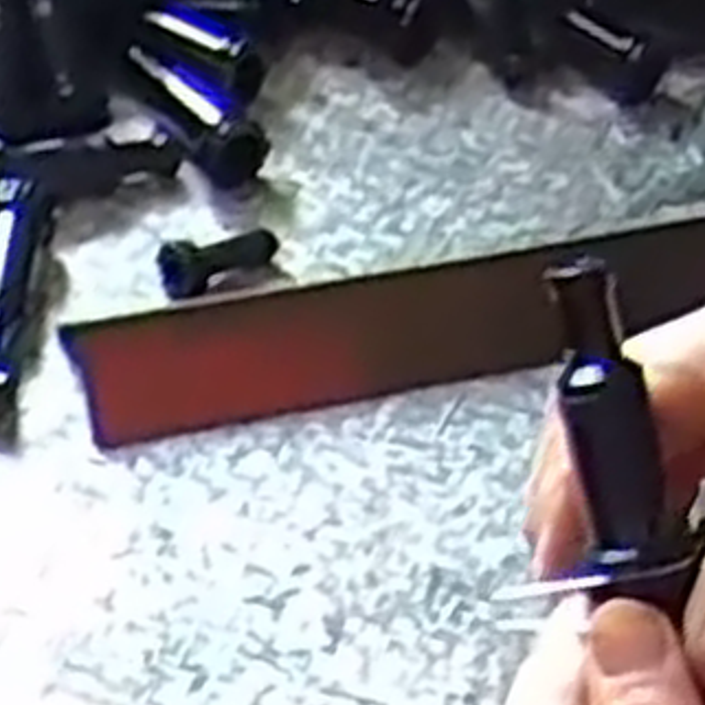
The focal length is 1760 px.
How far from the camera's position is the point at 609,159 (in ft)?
2.033

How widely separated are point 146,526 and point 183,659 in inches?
1.76

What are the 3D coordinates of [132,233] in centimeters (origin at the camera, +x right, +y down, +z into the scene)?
(-7.1, -3.8, 56.9)

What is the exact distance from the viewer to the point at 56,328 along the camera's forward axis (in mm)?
519

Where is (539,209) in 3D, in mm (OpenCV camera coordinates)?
(62, -47, 596)

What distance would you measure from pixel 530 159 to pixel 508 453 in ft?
0.460

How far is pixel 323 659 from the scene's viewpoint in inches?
18.04

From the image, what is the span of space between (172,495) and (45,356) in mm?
64

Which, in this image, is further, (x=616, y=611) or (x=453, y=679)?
(x=453, y=679)

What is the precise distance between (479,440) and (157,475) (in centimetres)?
9.6

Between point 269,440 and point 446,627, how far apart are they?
80 mm

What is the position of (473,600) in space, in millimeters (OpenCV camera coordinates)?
(33, 68, 478)

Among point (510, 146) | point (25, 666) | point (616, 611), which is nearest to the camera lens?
point (616, 611)

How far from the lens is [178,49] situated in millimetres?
612

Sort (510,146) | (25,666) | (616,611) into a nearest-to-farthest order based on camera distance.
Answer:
1. (616,611)
2. (25,666)
3. (510,146)

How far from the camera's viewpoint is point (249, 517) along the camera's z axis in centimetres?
49.0

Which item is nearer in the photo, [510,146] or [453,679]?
[453,679]

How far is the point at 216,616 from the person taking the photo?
1.526 feet

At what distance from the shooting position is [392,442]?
0.513 metres

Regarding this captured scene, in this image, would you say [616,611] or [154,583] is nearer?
[616,611]

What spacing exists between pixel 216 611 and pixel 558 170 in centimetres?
22.3

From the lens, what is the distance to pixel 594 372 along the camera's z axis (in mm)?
351

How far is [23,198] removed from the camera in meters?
0.538
